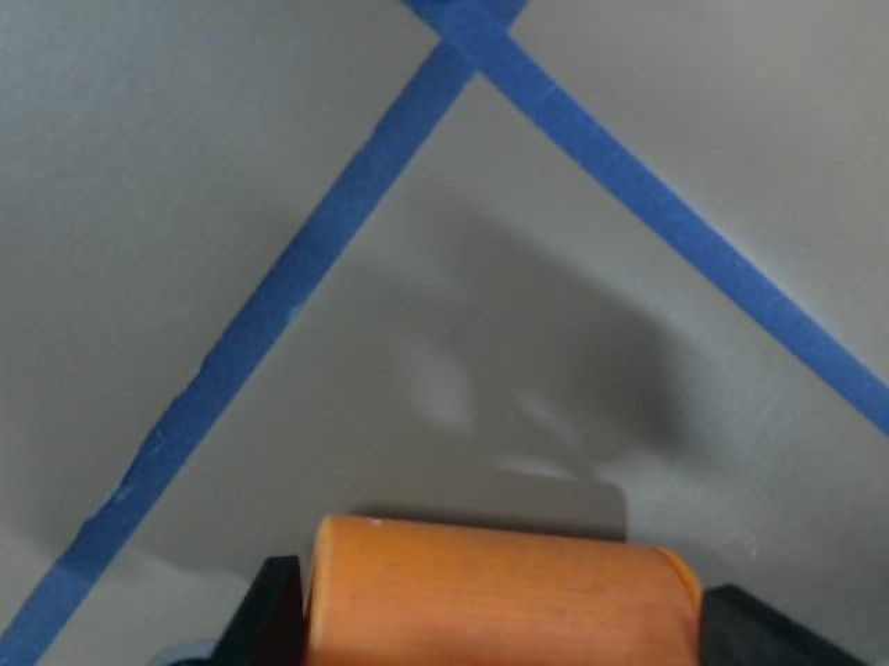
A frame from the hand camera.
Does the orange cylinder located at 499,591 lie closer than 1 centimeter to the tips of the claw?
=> Nope.
